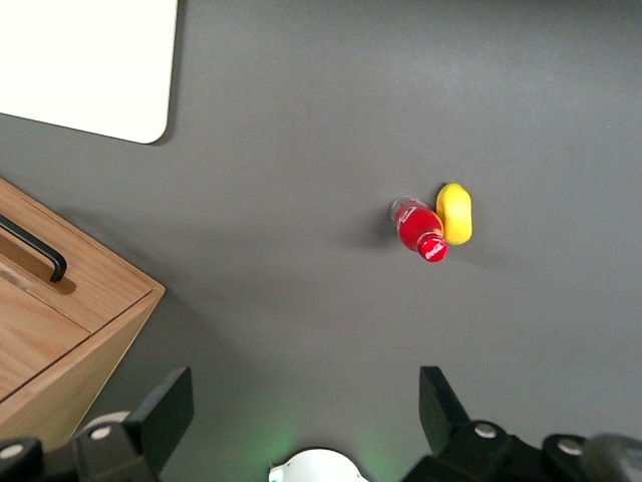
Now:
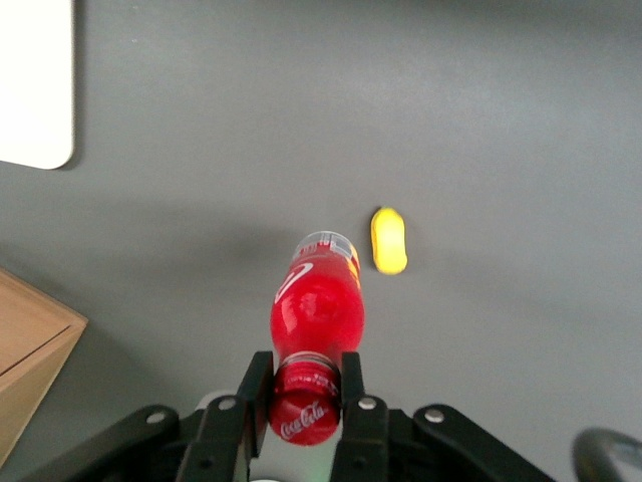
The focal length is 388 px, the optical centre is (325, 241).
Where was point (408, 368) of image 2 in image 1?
[465, 339]
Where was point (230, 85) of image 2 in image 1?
[312, 68]
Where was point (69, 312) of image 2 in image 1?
[151, 278]
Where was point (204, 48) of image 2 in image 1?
[291, 34]
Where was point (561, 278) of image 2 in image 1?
[616, 255]
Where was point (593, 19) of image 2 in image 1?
out of view
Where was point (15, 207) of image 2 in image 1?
[110, 179]
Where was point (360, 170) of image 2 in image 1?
[428, 148]
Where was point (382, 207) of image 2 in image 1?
[448, 183]
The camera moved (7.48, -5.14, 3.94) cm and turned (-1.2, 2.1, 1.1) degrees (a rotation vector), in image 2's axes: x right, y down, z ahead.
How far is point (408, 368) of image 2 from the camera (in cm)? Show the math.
In image 1: (465, 339)
Lens distortion: small
Without the rotation = (465, 339) rotated by (1.2, -2.1, -1.1) degrees = (450, 327)
Parallax in x = 450 - 408 = 42 px
Pixels from centre = 450 - 325 = 125 px
Depth = (focal length × move right - pixels from centre × move ahead) / parallax = (388 × 7.48 - 125 × 3.94) / 42 = (2902.24 - 492.5) / 42 = 2409.74 / 42 = 57.4 cm
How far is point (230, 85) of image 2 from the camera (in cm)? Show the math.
In image 1: (312, 68)
Lens distortion: small
Without the rotation = (312, 68) rotated by (1.2, -2.1, -1.1) degrees = (294, 58)
Parallax in x = 294 - 230 = 64 px
Pixels from centre = 294 - 325 = -31 px
Depth = (focal length × move right - pixels from centre × move ahead) / parallax = (388 × 7.48 - (-31) × 3.94) / 64 = (2902.24 - (-122.14)) / 64 = 3024.38 / 64 = 47.3 cm
